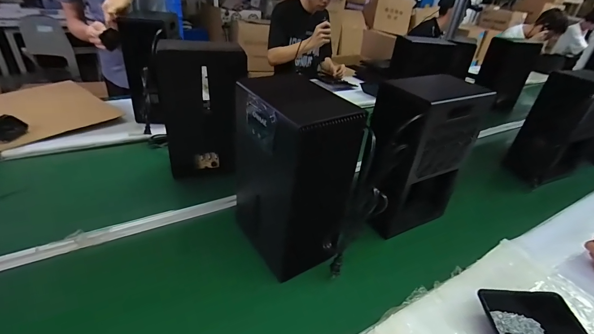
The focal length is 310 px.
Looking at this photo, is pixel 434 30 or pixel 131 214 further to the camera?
pixel 434 30

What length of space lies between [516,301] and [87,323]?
83.7 centimetres

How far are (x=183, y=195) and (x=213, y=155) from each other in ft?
0.71

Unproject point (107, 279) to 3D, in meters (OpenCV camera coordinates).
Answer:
(-0.418, 0.248, 0.682)

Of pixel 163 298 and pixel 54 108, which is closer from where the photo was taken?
pixel 163 298

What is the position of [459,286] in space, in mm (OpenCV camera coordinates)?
(316, 231, 601)

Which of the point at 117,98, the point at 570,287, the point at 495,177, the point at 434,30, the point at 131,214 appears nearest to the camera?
the point at 570,287

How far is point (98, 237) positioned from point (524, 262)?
91.6 cm

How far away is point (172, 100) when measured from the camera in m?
0.76

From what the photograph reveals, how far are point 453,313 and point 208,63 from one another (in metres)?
0.74

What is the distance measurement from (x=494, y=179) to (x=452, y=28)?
2.704ft

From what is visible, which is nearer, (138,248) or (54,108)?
(138,248)

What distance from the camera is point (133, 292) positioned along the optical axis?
0.71 meters

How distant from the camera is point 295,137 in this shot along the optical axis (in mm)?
449

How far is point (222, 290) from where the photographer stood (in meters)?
0.78

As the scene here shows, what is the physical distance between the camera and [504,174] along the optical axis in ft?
3.85

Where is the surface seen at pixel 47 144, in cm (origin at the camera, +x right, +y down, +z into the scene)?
(-73.4, -6.5, 91.1)

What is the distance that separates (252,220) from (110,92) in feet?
3.72

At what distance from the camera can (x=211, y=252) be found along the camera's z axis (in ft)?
2.62

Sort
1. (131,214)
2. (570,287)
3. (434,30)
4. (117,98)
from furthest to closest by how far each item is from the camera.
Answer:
1. (434,30)
2. (117,98)
3. (131,214)
4. (570,287)

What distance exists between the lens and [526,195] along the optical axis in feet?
3.79

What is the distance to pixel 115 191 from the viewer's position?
93.5 cm

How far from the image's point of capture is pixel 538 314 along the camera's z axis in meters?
0.55
